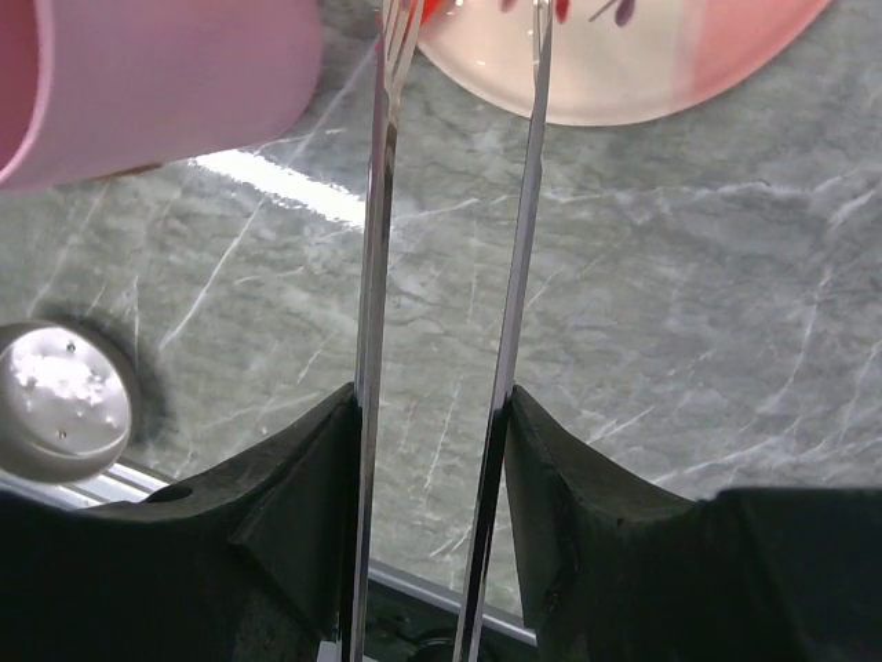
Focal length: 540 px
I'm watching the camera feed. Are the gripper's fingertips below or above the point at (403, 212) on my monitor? below
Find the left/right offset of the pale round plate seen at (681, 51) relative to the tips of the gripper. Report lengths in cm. right 10.2 cm
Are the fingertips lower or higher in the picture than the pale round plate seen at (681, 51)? lower
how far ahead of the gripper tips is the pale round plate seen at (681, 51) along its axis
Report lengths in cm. 15.5 cm
